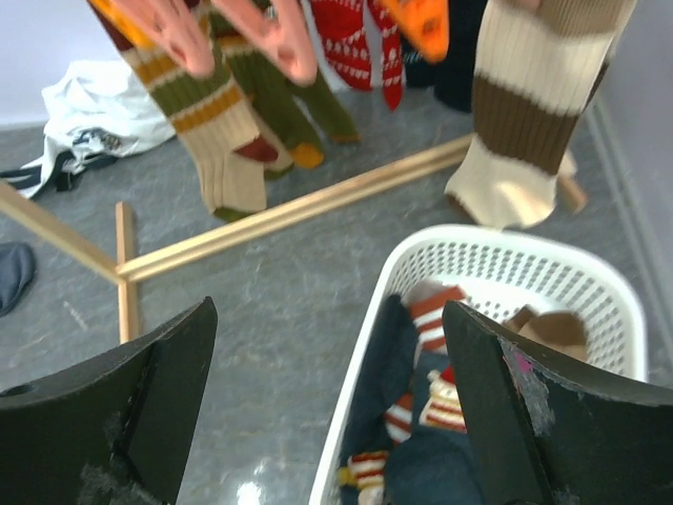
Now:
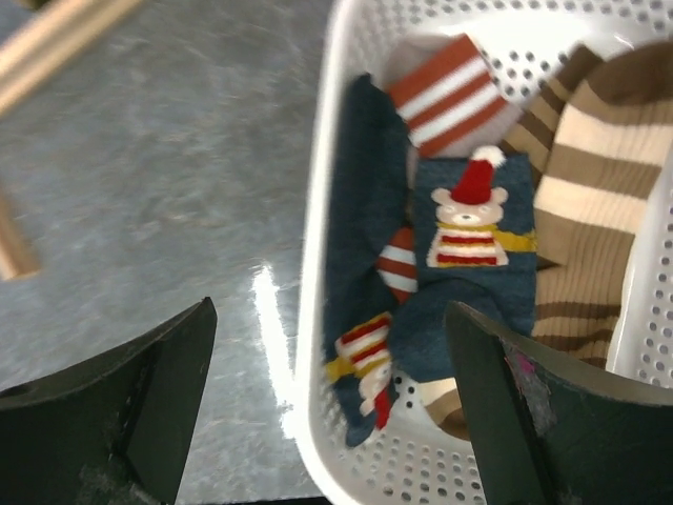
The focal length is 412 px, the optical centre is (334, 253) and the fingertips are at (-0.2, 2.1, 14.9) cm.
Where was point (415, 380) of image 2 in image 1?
out of view
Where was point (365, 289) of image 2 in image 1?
[373, 431]
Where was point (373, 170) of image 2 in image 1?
[393, 349]
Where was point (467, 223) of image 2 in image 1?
[449, 397]
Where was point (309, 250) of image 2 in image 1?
[347, 383]
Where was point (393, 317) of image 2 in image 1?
[390, 454]
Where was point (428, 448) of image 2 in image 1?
out of view
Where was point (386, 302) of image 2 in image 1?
[386, 444]
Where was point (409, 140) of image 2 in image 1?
[417, 338]
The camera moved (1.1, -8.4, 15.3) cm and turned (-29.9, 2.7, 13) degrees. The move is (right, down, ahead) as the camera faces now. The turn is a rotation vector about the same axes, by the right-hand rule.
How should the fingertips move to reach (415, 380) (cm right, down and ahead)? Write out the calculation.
Match in image 1: out of view, so can't triangulate
Depth by eye ≈ 28.7 cm
Right of the camera = (x − centre x) × depth / focal length = (415 − 334) × 28.7 / 412 = 5.6 cm
Down from the camera = (y − centre y) × depth / focal length = (380 − 253) × 28.7 / 412 = 8.8 cm
From the fingertips = (right, down, depth) − fingertips = (5.6, 8.8, 28.7) − (-0.2, 2.1, 14.9) = (5.8, 6.7, 13.8) cm
Between the fingers? no
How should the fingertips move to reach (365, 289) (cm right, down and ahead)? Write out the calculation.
Match in image 1: (373, 431)
Lens distortion: small
With the camera's turn undone = (373, 431) rotated by (29.9, -2.7, -13) degrees = (364, 197)
Disparity in y = 197 − 289 = -92 px
Pixels from centre = 197 − 253 = -56 px
Depth = (focal length × move down − pixels from centre × move ahead) / disparity = (412 × (-8.4) − (-56) × 15.3) / (-92) = (-3460.8 − (-856.8)) / (-92) = -2604 / (-92) = 28.3 cm
Right of the camera = (x − centre x) × depth / focal length = (365 − 334) × 28.3 / 412 = 2.1 cm
Down from the camera = (y − centre y) × depth / focal length = (289 − 253) × 28.3 / 412 = 2.5 cm
From the fingertips = (right, down, depth) − fingertips = (2.1, 2.5, 28.3) − (-0.2, 2.1, 14.9) = (2.3, 0.4, 13.4) cm
Between the fingers? no
